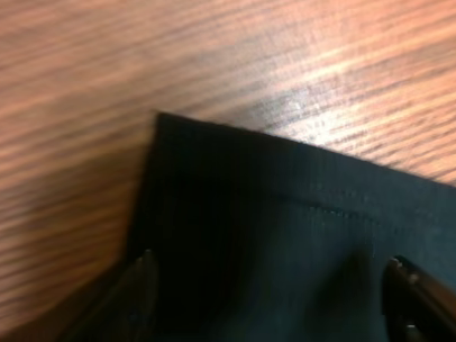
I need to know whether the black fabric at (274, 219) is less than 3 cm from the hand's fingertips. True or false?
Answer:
true
